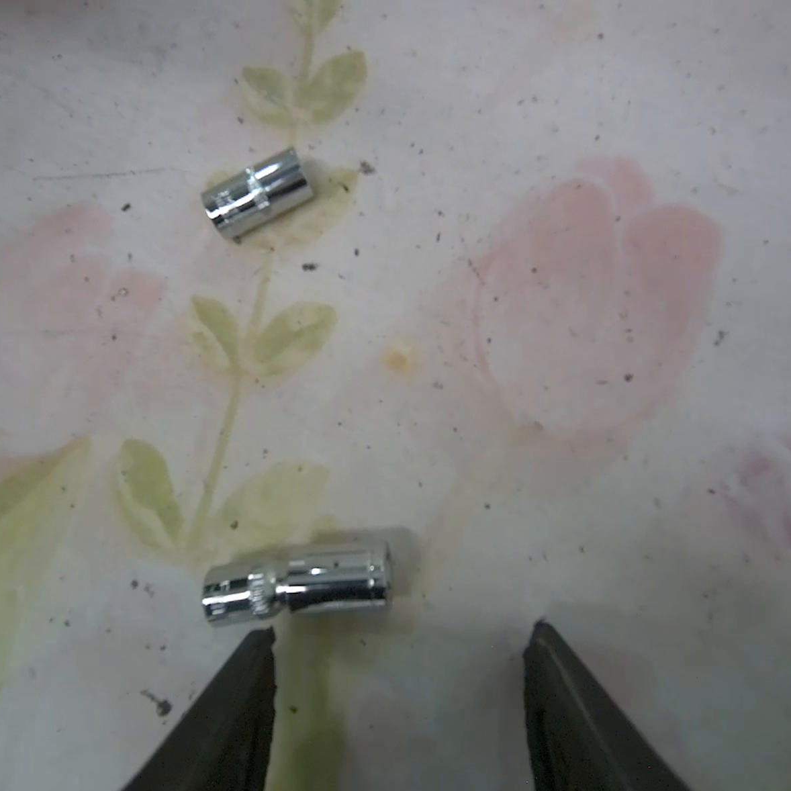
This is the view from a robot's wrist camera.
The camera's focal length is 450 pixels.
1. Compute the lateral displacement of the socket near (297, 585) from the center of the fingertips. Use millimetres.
About 22mm left.
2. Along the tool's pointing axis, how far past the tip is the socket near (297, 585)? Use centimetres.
Looks like 1.0cm.
